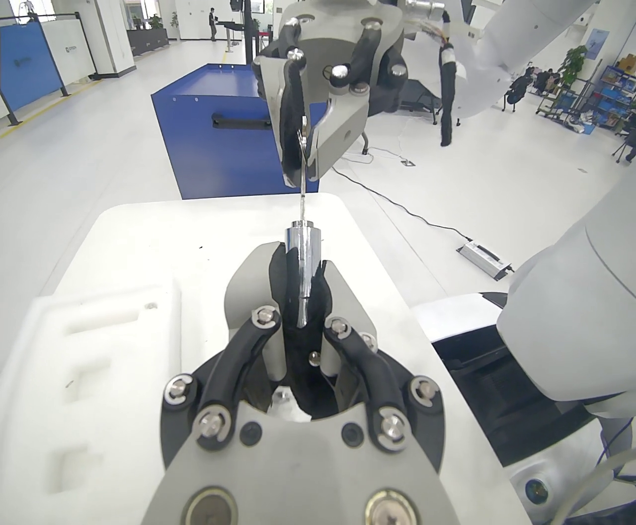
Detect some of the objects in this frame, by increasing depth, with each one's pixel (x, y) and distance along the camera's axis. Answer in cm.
white foam tray: [83, 379], 26.6 cm
blue metal cabinet: [218, 141], 58.2 cm
silver power adapter: [496, 267], 133.0 cm
green potted plant: [155, 22], 480.0 cm

